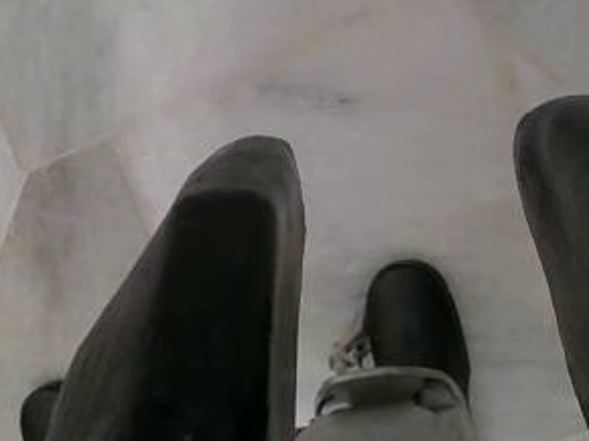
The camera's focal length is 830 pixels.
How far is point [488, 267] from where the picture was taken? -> about 64.3 centimeters
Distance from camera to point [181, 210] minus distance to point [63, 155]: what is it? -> about -62.8 centimeters
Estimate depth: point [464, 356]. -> about 63.4 centimeters
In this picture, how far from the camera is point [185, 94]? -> about 68.1 centimeters
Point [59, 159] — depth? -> about 70.5 centimeters
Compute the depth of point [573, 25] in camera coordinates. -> about 61.8 centimeters
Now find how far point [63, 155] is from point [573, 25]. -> about 43.4 centimeters
